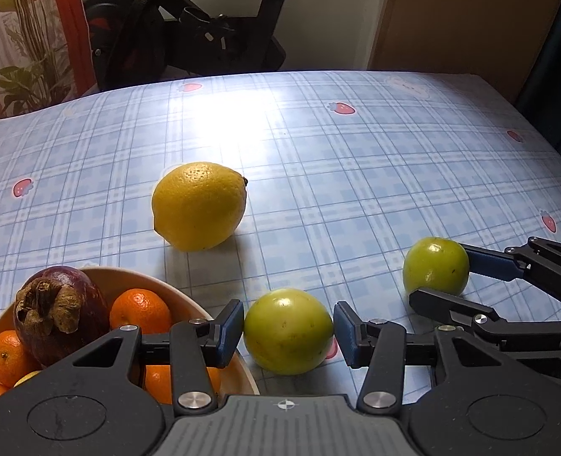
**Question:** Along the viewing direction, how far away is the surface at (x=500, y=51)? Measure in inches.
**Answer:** 16.2

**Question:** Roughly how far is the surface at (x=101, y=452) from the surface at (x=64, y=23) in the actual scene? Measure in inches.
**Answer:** 41.5

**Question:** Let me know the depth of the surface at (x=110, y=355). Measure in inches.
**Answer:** 3.2

